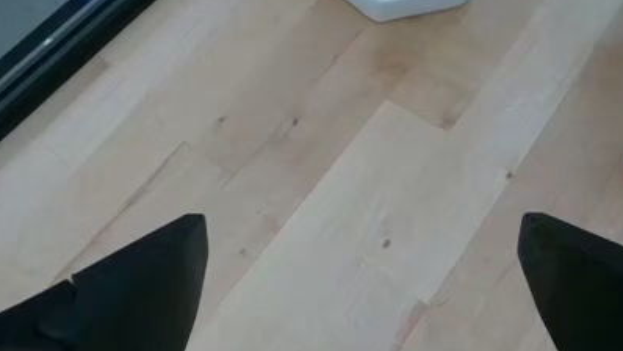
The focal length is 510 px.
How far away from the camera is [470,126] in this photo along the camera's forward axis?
12.63 inches

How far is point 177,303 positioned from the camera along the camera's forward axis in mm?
91

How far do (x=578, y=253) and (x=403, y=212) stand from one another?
216mm

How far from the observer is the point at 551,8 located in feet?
1.160

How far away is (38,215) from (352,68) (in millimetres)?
230

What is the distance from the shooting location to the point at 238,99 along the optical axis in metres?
0.352

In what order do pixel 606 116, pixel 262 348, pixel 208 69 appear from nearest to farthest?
pixel 262 348 → pixel 606 116 → pixel 208 69

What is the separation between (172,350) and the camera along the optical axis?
9.0 centimetres

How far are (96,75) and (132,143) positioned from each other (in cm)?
7.2

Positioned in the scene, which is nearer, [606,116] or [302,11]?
[606,116]

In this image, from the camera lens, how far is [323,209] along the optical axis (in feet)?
1.012

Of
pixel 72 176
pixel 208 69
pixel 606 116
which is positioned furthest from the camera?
pixel 208 69

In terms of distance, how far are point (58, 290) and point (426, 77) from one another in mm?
303

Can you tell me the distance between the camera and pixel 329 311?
28.2 centimetres

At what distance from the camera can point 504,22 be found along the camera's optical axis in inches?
13.92

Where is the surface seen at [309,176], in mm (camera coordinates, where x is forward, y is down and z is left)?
(319, 0, 1)

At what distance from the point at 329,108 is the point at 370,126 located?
0.100ft

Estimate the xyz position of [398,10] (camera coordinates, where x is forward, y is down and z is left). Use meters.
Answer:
(0.355, -0.118, -0.062)

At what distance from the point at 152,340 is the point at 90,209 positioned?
0.273 meters

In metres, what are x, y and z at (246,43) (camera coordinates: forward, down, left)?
(0.374, -0.099, 0.048)

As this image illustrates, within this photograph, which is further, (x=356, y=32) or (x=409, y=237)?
(x=356, y=32)

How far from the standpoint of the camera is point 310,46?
0.366 m

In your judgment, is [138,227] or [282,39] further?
[282,39]
